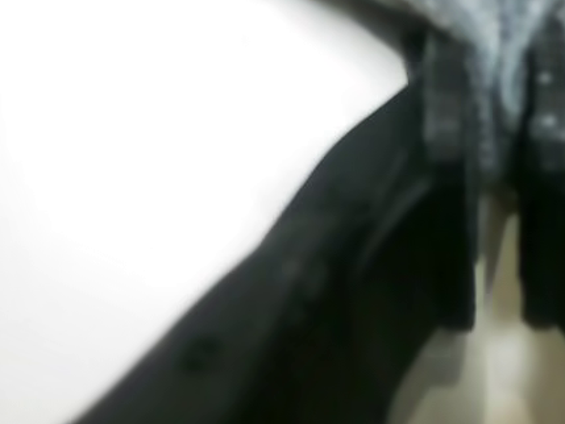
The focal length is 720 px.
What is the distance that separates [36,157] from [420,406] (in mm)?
69

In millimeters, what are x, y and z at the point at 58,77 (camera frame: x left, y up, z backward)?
(31, 20, -117)

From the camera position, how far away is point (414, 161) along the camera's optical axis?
87mm

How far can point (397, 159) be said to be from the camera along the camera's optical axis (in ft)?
0.283

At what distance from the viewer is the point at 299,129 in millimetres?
116

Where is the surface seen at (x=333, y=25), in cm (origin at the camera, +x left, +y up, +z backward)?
(-0.8, 3.0, -11.7)

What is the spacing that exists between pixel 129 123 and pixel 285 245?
48mm

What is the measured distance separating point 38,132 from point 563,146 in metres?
0.075

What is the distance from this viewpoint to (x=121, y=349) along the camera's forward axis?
119 mm

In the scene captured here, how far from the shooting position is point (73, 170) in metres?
0.117

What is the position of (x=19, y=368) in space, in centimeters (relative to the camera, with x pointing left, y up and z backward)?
(3.5, -2.1, -12.0)

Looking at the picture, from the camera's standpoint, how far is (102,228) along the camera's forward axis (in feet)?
0.386

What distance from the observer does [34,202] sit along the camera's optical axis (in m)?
0.118

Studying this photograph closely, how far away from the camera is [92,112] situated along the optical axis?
0.117 m

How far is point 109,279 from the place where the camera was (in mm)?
118
